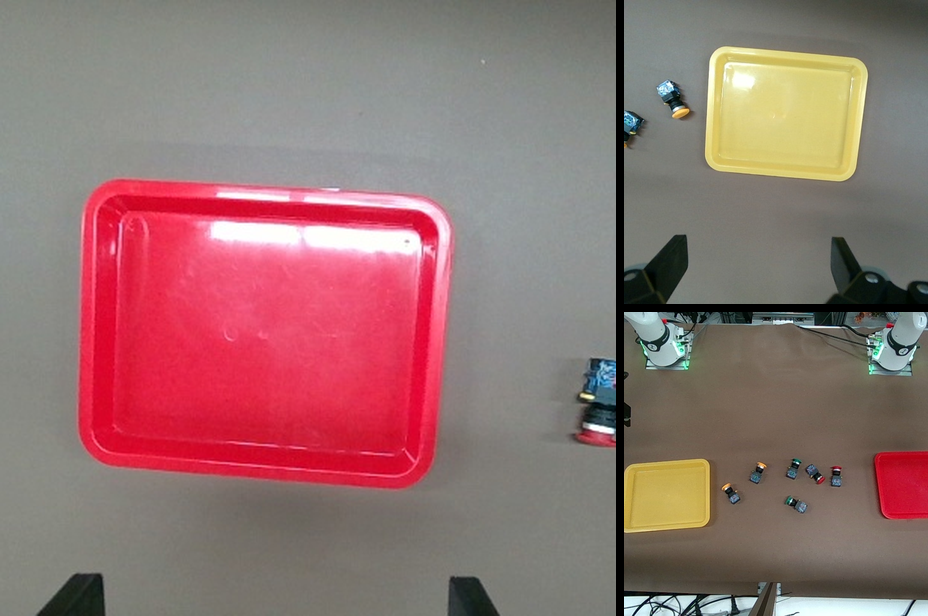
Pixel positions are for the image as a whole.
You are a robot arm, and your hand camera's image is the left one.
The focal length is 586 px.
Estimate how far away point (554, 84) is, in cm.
50.9
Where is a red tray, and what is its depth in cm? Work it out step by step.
Pixel: (266, 332)
Edges: (80, 321), (443, 344)
Apparent span = sqrt((443 - 80)^2 + (344 - 321)^2) = 364 px
Actual span: about 33.1 cm
Distance from the camera = focal length * actual span / apparent span = 586 * 33.1 / 364 = 53.3 cm
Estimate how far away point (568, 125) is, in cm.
51.3
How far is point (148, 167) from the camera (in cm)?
53.9
